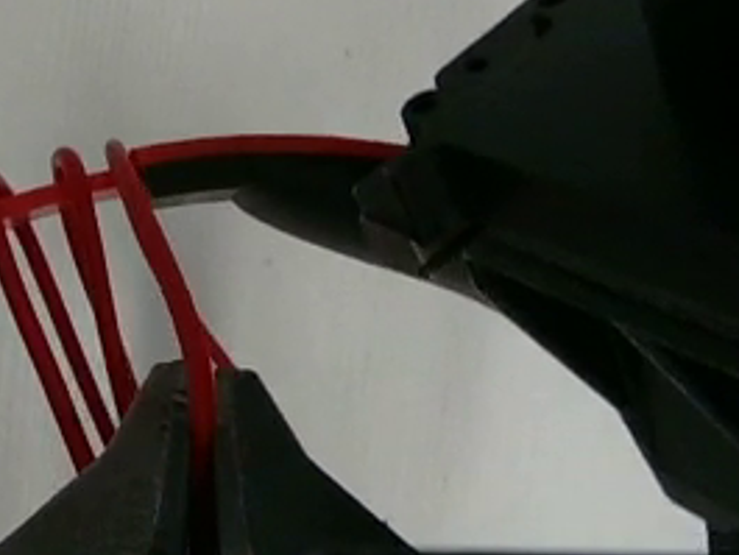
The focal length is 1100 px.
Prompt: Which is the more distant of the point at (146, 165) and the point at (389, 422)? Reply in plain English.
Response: I think the point at (389, 422).

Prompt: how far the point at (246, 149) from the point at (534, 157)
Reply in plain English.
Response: That's roughly 2.3 inches.

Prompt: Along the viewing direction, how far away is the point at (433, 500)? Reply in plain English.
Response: 15.6 inches, roughly.

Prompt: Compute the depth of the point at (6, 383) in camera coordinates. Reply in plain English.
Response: Looks like 13.0 inches.

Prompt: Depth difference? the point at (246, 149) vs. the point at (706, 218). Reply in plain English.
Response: Close to 2.4 inches.

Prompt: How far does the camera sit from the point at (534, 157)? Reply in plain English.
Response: The camera is 4.1 inches from the point at (534, 157).

